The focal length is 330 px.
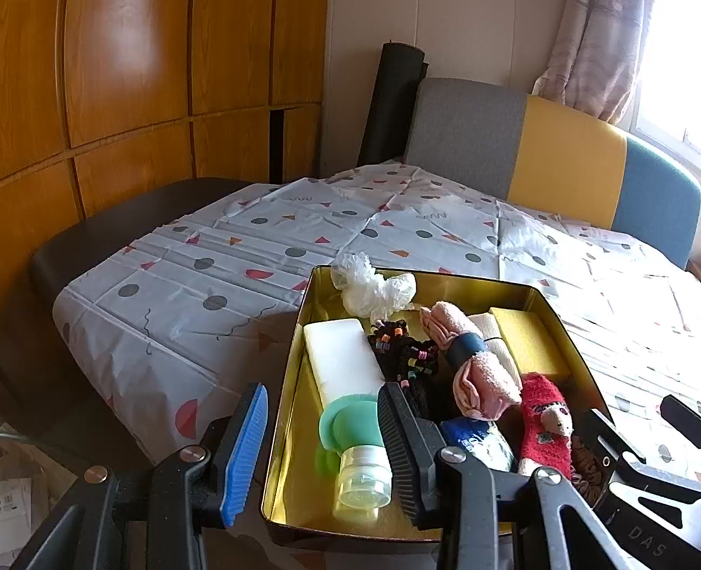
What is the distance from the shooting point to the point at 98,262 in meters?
0.428

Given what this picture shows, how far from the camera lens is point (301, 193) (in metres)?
0.711

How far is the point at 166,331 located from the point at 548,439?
378mm

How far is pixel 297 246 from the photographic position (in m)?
0.498

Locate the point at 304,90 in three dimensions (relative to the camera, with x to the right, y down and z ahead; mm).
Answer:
(-178, -827, 1235)

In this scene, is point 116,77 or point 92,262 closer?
point 92,262

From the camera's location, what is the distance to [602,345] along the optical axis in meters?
0.368

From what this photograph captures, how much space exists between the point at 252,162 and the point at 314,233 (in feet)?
2.434

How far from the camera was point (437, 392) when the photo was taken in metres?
0.260

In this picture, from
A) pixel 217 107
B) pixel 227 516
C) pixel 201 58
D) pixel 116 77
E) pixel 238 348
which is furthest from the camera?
pixel 217 107

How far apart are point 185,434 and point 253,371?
8.7 cm

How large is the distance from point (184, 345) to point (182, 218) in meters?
0.358

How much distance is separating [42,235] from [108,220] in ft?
0.589

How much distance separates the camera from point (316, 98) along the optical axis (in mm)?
1333

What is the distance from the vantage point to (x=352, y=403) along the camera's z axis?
0.780ft

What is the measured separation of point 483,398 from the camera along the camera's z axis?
225 mm

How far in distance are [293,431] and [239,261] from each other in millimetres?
278

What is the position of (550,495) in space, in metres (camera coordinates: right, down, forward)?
(0.049, 0.048, 0.057)

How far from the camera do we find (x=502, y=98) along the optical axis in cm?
89.0

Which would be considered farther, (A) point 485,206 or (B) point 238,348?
(A) point 485,206

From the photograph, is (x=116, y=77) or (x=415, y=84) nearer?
(x=116, y=77)

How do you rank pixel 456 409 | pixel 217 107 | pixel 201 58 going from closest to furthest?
pixel 456 409, pixel 201 58, pixel 217 107

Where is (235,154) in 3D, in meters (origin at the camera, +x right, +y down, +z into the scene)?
(-0.385, -0.449, 1.029)
